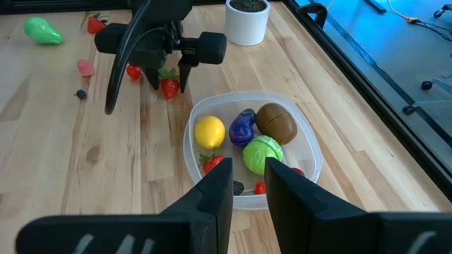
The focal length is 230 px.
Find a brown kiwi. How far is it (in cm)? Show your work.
Location: (276, 122)
Edge pixels: (260, 108), (291, 139)
Size in pixels = √((291 - 260)² + (139 - 108)²) = 44 px
Physical size ≈ 6.4 cm
Distance from the camera = focal length · physical size / size in pixels = 230 · 6.4 / 44 = 33.5 cm
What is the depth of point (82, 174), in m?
0.303
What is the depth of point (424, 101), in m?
1.864
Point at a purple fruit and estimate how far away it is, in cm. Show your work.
Location: (242, 127)
Edge pixels: (230, 126), (253, 128)
Size in pixels = √((253 - 230)² + (128 - 126)²) = 23 px
Physical size ≈ 3.3 cm
Distance from the camera = focal length · physical size / size in pixels = 230 · 3.3 / 23 = 33.0 cm
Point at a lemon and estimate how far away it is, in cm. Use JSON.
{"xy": [209, 131], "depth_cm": 31.1}
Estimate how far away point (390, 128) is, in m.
0.393
